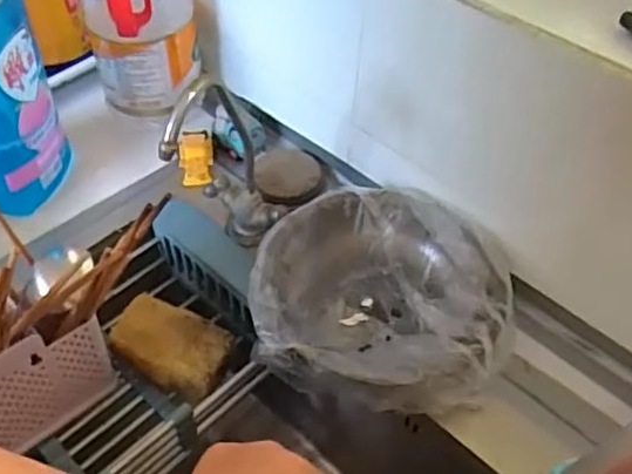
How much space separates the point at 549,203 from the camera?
0.566 metres

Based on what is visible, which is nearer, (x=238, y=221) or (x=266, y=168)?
(x=238, y=221)

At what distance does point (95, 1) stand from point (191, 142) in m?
0.184

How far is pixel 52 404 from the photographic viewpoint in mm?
578

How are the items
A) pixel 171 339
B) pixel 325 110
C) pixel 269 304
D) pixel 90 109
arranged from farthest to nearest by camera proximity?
pixel 90 109, pixel 325 110, pixel 171 339, pixel 269 304

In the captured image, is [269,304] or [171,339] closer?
[269,304]

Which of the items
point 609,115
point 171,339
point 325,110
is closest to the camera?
point 609,115

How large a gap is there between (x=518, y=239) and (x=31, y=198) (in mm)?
468

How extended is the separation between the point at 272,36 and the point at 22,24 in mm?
244

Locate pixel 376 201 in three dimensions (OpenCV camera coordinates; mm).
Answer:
(56, -33, 629)

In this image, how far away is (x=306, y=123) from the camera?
716 millimetres

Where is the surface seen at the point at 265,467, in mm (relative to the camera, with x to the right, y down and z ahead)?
(-28, 128, 375)

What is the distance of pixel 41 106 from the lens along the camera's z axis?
0.672m

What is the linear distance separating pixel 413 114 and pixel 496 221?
0.121m

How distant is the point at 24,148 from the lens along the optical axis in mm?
623

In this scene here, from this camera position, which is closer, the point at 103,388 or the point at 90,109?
the point at 103,388

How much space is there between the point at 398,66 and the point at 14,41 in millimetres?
330

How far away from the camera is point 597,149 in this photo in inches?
20.00

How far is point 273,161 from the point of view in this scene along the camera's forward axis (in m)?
0.717

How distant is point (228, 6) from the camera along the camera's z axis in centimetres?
73.6

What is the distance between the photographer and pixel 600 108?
1.575 feet

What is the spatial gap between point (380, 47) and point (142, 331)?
33.1 centimetres

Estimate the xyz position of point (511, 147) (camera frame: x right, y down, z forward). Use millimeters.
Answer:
(161, -74, 559)
